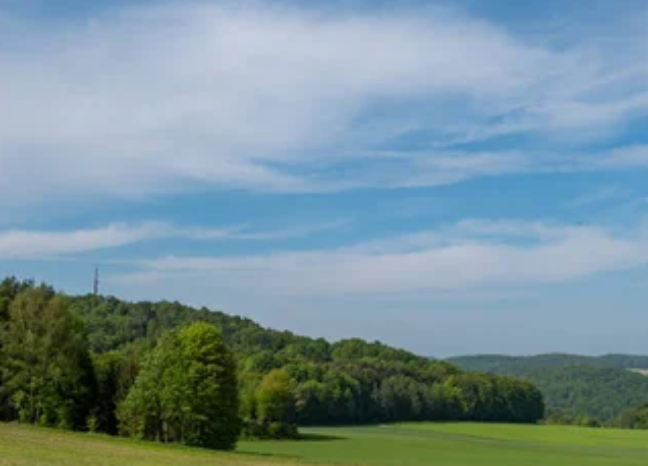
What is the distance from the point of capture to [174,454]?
198 feet

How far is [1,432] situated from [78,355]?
45.0ft

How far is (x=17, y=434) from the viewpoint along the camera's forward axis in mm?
62176

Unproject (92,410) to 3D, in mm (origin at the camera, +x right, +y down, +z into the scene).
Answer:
(-19709, 15226, 76526)

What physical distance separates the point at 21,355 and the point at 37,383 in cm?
280

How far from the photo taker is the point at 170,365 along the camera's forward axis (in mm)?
71748

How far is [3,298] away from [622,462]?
2195 inches

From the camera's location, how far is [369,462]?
70.2m

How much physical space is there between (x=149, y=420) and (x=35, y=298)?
1390cm

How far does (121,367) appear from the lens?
79.1 meters

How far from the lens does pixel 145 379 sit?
72.2 metres

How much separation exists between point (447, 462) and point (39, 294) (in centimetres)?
3679

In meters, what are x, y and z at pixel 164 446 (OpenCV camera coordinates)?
(-12.01, 16.19, 67.08)

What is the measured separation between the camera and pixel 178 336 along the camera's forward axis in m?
73.2

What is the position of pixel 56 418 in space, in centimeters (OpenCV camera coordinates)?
(-2207, 1539, 7410)

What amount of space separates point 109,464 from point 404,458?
33676mm

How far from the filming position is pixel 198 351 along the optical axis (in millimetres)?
71135

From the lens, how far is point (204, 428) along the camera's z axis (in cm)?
7138
